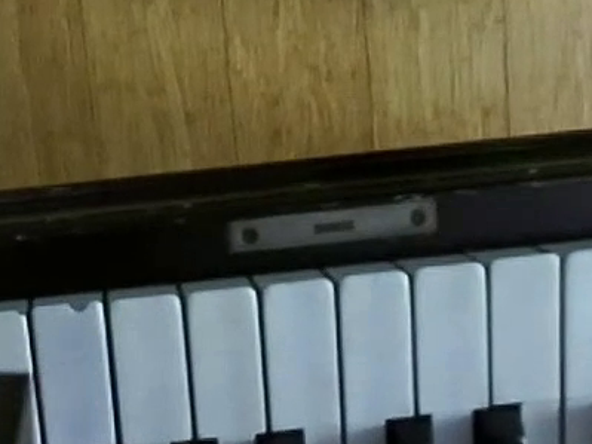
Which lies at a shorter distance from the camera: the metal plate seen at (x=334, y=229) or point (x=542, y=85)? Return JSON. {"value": "metal plate seen at (x=334, y=229)"}
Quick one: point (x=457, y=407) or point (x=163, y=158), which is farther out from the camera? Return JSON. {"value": "point (x=163, y=158)"}
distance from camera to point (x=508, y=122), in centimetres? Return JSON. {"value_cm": 113.8}
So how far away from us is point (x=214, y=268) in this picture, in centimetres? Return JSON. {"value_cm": 35.3}
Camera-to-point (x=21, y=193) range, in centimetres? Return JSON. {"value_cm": 38.6}
